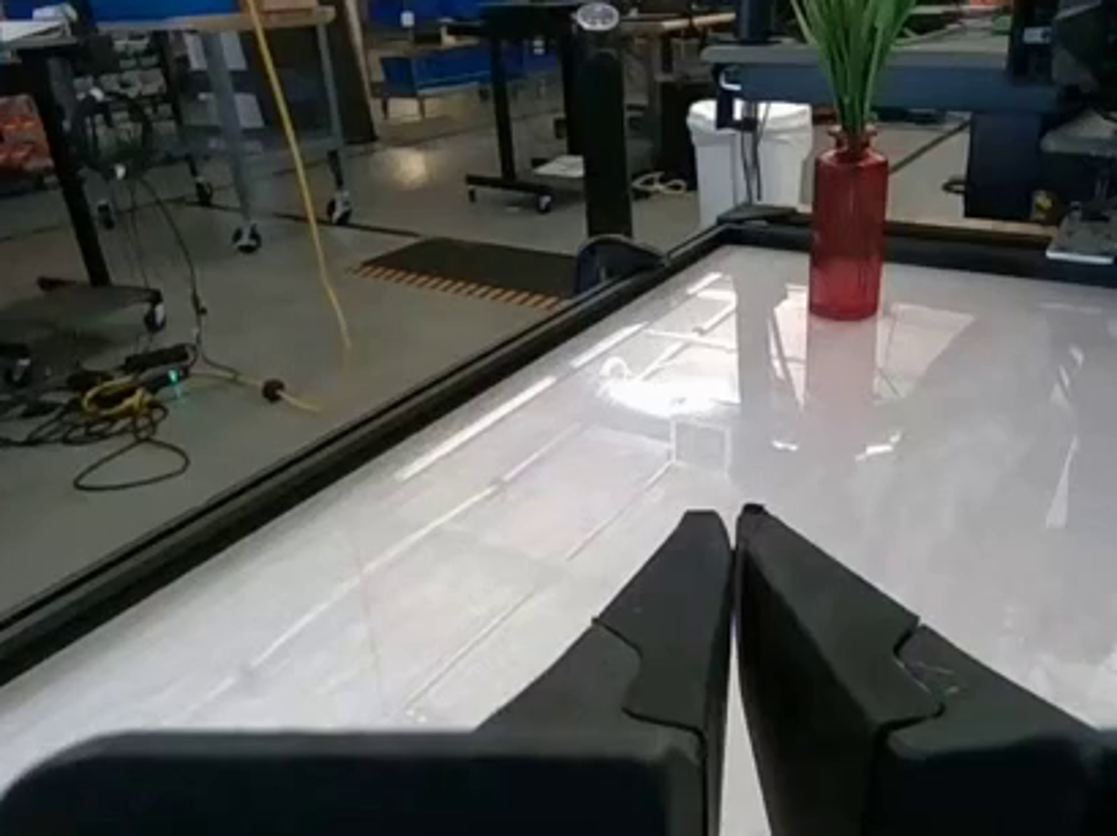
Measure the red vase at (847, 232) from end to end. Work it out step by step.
True span ≈ 12.8 cm
Edge pixels: (841, 320), (854, 135)
Span in pixels = √((854 - 841)² + (320 - 135)²) = 185 px
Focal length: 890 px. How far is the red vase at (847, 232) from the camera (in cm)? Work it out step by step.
Depth = focal length × true span / span in pixels = 890 × 12.8 / 185 = 61.6 cm
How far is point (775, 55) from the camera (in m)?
1.082
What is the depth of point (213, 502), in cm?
41.9
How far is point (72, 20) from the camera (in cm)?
263.3
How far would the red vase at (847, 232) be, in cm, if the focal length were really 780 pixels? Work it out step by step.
Depth = focal length × true span / span in pixels = 780 × 12.8 / 185 = 54.0 cm
